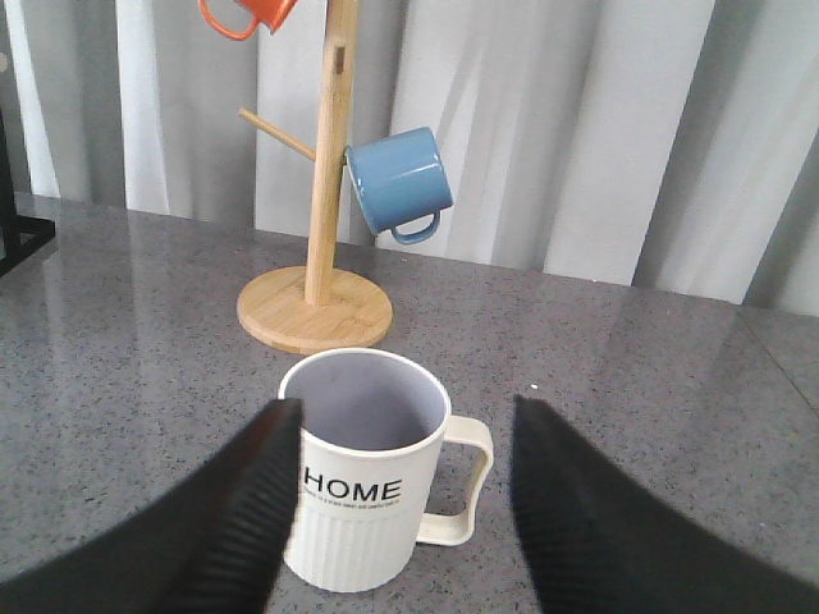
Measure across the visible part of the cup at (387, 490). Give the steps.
Physical size ≈ 11.4 cm
Edge pixels: (383, 351), (390, 578)
Apparent size = sqrt((390 - 383)^2 + (578 - 351)^2) = 227 px
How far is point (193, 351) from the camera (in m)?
0.473
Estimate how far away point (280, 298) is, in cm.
53.5
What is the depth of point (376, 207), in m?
0.470
